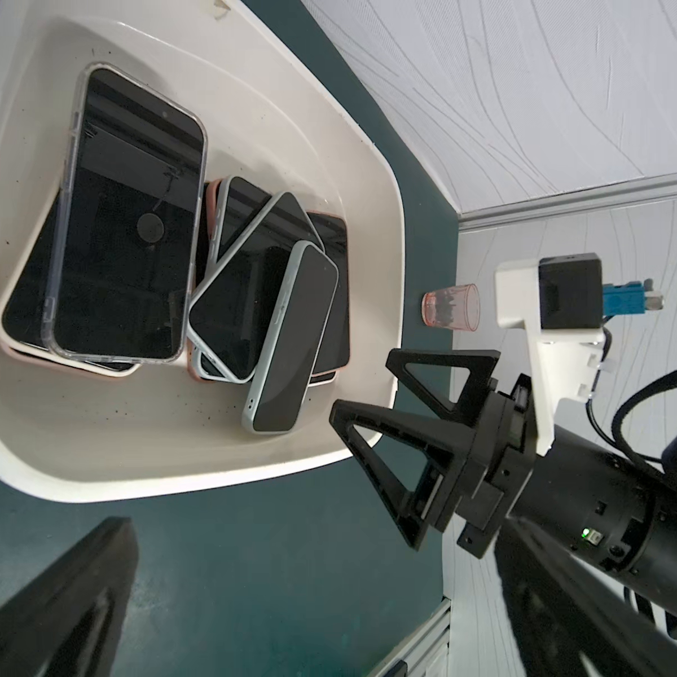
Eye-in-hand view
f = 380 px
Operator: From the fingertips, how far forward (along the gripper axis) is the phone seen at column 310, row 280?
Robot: Roughly 25.7 centimeters.
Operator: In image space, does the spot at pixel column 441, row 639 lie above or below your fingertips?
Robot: Below.
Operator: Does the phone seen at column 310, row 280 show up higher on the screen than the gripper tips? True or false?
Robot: True.
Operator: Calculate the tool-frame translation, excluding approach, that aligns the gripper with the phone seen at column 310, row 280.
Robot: 0.6 centimeters left / 3.0 centimeters down.
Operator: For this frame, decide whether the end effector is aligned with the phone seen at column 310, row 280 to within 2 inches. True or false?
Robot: true
